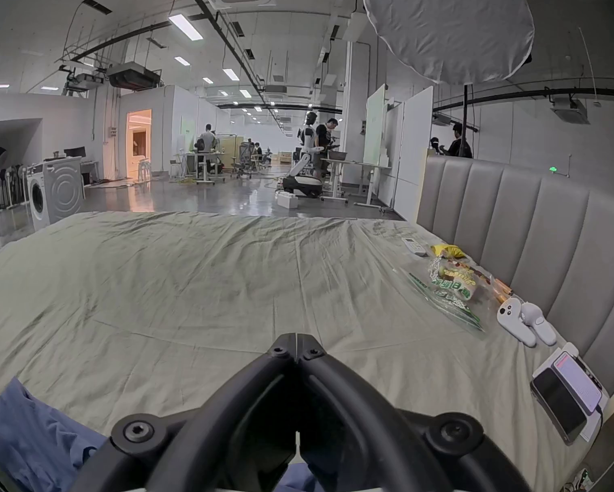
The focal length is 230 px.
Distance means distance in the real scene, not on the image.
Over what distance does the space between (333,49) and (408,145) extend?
5.023 m

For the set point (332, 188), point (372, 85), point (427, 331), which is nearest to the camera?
point (427, 331)

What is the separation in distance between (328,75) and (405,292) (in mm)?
7714

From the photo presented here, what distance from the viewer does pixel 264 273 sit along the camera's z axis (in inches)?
21.52

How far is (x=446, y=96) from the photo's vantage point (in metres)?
6.577

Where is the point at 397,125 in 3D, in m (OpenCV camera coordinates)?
(1.492, -1.923, 3.216)

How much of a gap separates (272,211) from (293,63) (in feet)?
20.525

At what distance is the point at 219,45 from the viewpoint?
15.541ft

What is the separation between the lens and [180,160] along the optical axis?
5988 mm

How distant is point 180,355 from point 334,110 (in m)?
7.688

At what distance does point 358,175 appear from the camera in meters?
5.232

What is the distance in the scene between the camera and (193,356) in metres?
0.291

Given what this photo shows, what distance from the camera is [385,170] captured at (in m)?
3.822

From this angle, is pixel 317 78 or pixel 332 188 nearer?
pixel 332 188

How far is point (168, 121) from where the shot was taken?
5452 millimetres

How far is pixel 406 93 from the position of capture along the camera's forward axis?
5480mm

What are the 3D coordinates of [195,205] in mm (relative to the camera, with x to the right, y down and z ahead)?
(-1736, -626, 3285)

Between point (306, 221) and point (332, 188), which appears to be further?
point (332, 188)

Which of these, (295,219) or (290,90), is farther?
(290,90)

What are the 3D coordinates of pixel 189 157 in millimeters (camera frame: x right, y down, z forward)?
(-3541, -2665, 6005)

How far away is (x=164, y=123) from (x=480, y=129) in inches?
401.90

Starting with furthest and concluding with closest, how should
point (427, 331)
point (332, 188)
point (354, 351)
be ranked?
point (332, 188), point (427, 331), point (354, 351)

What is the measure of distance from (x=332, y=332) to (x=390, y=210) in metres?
3.533
